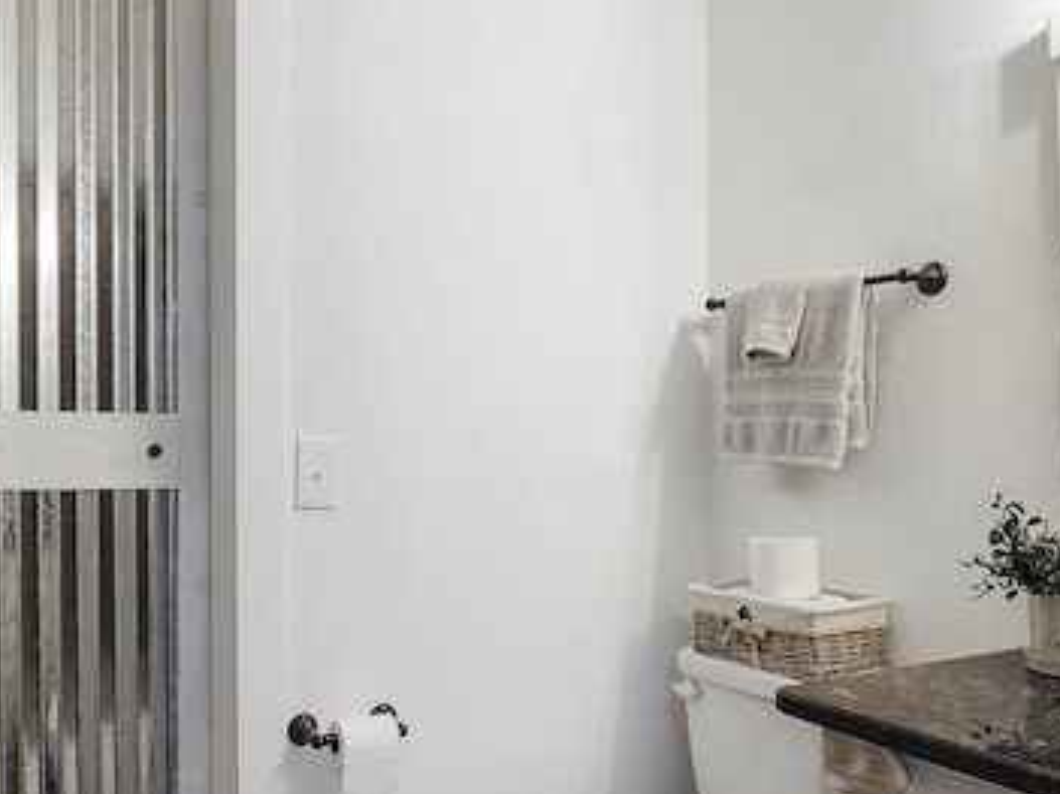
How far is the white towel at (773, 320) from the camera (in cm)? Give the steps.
Edge pixels: (768, 281), (767, 364)
Real size ≈ 16.1 cm
Size in pixels = √((768 - 767)² + (364 - 281)²) = 83 px
Focal length ≈ 960 px
Distance from the camera = focal length · real size / size in pixels = 960 · 16.1 / 83 = 186.2 cm
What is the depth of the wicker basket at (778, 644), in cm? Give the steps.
Edge pixels: (691, 634), (887, 653)
Real size ≈ 35.0 cm
Size in pixels = √((887 - 691)² + (653 - 634)²) = 197 px
Distance from the camera = focal length · real size / size in pixels = 960 · 35.0 / 197 = 170.6 cm
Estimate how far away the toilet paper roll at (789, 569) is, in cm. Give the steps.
Edge pixels: (749, 568), (819, 568)
Real size ≈ 12.9 cm
Size in pixels = 819 - 749 = 70 px
Distance from the camera = focal length · real size / size in pixels = 960 · 12.9 / 70 = 176.9 cm
